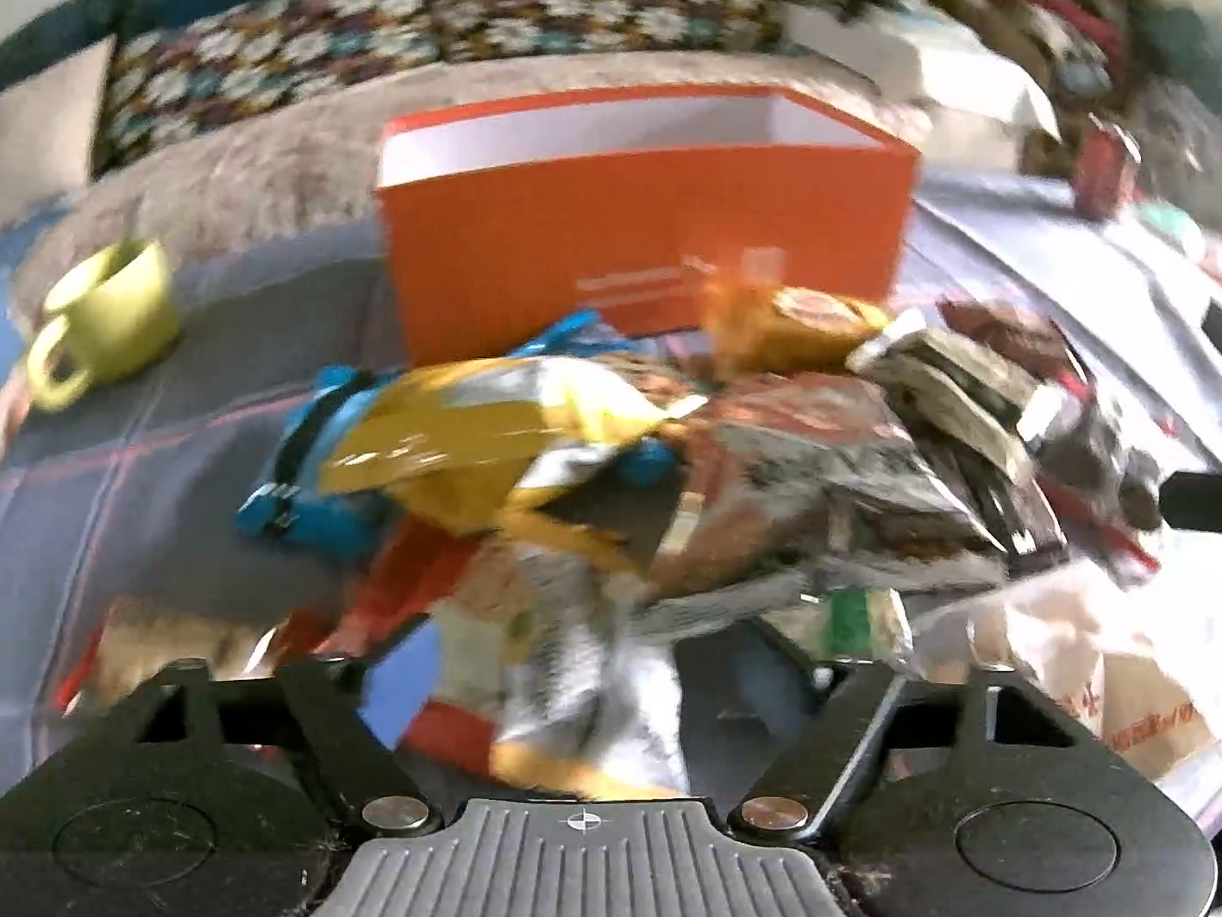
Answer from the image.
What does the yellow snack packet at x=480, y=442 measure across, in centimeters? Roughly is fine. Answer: Looks like 5 cm.
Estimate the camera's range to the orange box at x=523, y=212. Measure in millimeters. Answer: Maybe 269 mm.
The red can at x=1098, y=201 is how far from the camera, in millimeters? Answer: I'd estimate 502 mm.
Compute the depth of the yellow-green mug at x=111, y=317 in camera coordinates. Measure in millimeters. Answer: About 316 mm from the camera.
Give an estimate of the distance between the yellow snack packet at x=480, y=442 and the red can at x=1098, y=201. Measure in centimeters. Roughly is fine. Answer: Somewhere around 74 cm.
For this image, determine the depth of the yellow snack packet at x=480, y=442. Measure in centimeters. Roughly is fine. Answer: Maybe 18 cm.
